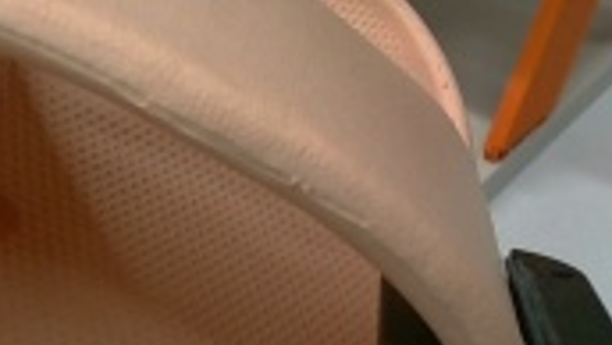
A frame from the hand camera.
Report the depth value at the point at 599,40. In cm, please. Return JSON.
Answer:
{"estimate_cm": 32.3}
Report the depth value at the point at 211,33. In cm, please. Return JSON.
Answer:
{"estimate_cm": 7.8}
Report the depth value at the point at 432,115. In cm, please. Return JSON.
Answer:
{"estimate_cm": 9.9}
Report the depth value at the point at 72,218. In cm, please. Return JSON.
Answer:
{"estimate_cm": 17.6}
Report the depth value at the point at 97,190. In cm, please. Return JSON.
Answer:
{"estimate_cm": 17.6}
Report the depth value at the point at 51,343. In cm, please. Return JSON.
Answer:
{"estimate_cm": 16.8}
